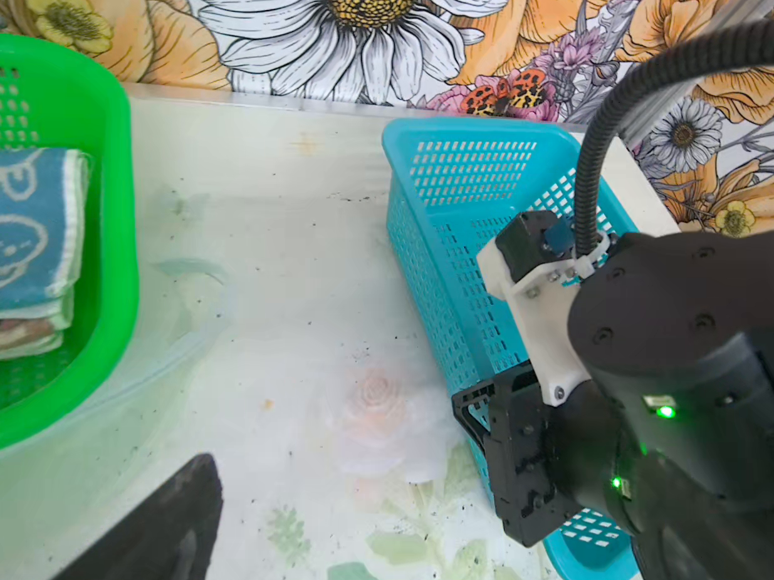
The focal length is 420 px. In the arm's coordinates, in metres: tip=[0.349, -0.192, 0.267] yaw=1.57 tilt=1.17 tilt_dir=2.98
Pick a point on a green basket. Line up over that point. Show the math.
Green basket: pixel (117, 202)
Spot straight below the gripper: (284, 562)
Gap right in the image ≈ -0.146 m
Gap up in the image ≈ 0.163 m
Image right, in the arm's axes = (cos(yaw), sin(yaw)) = (cos(1.57), sin(1.57)) = (0.001, 1.000)
Image up, in the arm's axes = (-sin(yaw), cos(yaw)) = (-1.000, 0.001)
Move = gap right × image right + gap up × image up = -0.146 × (0.001, 1.000) + 0.163 × (-1.000, 0.001) = (-0.163, -0.146) m
Goal = tip + move = (0.349, -0.192) + (-0.163, -0.146) = (0.186, -0.338) m
Distance to move = √((-0.163)² + (-0.146)²) = 0.219 m
Lined up before moving (within 0.02 m)? 0.219 ≥ 0.02, so no
